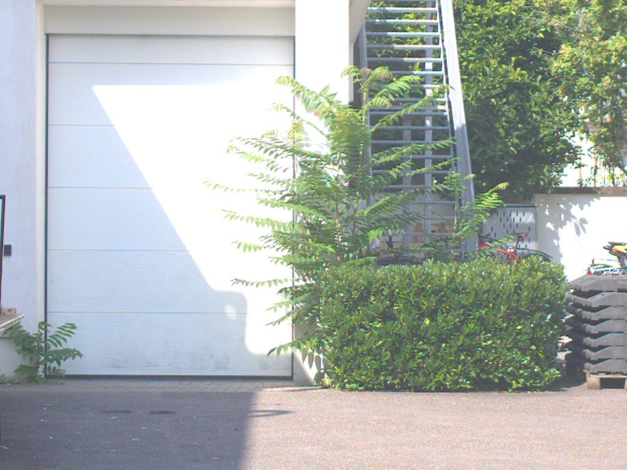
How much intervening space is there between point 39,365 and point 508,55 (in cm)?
1249

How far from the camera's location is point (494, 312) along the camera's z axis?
15655 millimetres

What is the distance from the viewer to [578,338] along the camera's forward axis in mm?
16286

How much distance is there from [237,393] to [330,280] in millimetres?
1424

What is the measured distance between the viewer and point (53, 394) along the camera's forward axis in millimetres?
15250

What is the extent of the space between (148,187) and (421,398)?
14.3ft

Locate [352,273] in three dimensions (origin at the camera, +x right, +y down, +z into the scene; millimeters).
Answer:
(331, 326, 16047)

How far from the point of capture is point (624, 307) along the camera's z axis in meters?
16.1

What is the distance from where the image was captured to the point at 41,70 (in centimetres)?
1764

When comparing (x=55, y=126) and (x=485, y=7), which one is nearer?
(x=55, y=126)

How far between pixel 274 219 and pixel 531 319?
3.56m

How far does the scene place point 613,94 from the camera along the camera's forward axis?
79.2 feet

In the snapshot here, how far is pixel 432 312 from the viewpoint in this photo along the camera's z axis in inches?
616

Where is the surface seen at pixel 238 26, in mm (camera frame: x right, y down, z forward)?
(-729, -2033, 18266)

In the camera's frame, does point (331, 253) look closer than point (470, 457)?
No

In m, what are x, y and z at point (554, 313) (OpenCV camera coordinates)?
(2.05, 0.66, 15.84)

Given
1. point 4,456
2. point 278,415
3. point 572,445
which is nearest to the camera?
point 4,456

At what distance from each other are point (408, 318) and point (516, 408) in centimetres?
148

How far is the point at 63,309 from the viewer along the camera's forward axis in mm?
18333

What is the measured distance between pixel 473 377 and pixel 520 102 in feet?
44.1

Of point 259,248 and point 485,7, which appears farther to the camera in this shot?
point 485,7

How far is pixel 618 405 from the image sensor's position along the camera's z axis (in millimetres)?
15214

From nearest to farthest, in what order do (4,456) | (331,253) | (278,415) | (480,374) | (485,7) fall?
1. (4,456)
2. (278,415)
3. (480,374)
4. (331,253)
5. (485,7)
